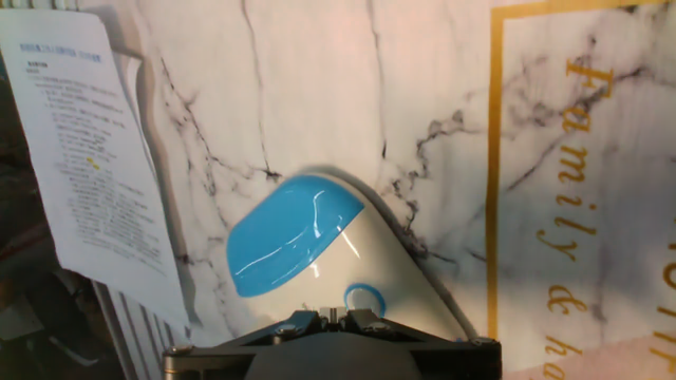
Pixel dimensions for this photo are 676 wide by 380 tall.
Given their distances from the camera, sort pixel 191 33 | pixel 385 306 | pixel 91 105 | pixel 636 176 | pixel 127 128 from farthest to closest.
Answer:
pixel 91 105 > pixel 127 128 > pixel 191 33 > pixel 385 306 > pixel 636 176

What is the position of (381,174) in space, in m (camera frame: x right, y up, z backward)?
(0.023, 0.006, -0.272)

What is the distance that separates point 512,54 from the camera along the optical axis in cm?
20.5

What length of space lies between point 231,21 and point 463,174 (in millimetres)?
166

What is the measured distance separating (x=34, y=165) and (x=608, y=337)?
55.5cm

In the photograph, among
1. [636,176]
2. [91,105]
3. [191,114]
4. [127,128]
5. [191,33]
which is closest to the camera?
[636,176]

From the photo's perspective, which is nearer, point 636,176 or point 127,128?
point 636,176

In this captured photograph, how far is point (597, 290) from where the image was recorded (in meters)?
0.226

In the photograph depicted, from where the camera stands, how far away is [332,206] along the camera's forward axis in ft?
0.908

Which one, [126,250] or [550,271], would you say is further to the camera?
[126,250]

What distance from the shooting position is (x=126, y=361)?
0.644 m

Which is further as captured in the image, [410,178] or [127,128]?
[127,128]

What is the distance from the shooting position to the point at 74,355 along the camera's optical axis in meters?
1.909

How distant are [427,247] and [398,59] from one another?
107mm

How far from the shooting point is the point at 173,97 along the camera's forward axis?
35.2 cm

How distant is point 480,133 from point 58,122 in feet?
1.380

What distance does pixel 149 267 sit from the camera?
0.481 meters

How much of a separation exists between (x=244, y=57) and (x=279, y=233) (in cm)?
11.2

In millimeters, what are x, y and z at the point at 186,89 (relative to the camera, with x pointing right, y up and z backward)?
(-110, 68, -340)

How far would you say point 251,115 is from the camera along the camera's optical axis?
12.35 inches

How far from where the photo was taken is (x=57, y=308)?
6.300ft

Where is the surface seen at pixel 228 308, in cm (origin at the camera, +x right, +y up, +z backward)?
(-10.2, -11.1, -43.2)

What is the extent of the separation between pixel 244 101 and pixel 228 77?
0.019m
